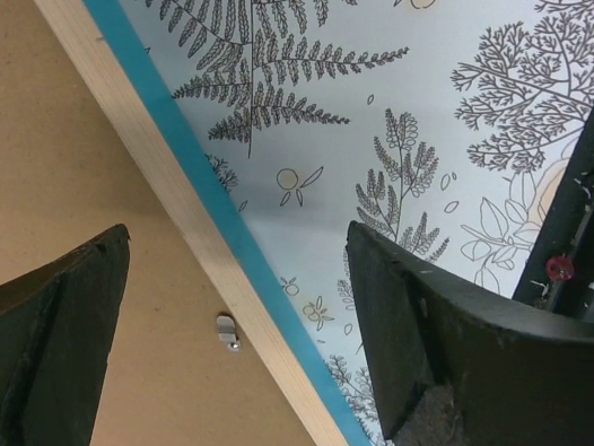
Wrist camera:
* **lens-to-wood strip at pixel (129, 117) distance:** 15.1 centimetres
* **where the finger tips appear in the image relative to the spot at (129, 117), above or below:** Below
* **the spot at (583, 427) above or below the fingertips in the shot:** Below
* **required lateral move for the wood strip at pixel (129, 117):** Left
